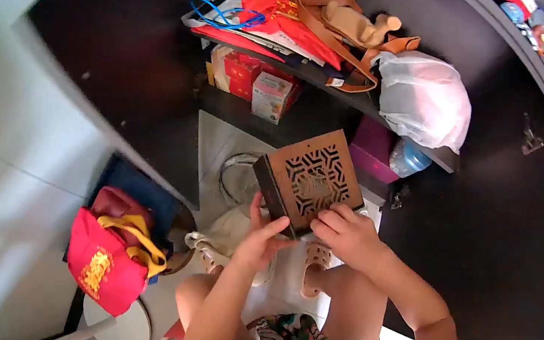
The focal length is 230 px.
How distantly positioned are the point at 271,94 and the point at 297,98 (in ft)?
0.653

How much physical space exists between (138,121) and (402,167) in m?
1.355

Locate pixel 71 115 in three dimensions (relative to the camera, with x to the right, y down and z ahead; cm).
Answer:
(-63.7, -18.2, 50.9)

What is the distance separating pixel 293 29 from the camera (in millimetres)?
472

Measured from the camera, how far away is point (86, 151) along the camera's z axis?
527 millimetres

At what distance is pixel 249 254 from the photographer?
0.323 meters

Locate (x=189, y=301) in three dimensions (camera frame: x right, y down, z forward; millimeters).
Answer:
(-138, 218, 319)

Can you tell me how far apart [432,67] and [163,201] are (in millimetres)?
714

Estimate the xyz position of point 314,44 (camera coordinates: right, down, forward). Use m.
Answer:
(0.099, -0.293, 0.473)

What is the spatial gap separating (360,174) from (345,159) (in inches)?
21.44

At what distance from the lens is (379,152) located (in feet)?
2.595

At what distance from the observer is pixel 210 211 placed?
81.4cm

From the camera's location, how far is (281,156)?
337mm

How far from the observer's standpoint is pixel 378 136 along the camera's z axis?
78.3cm

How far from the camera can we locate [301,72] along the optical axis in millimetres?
512

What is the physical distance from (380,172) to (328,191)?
0.615 m

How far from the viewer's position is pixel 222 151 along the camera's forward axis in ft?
2.933
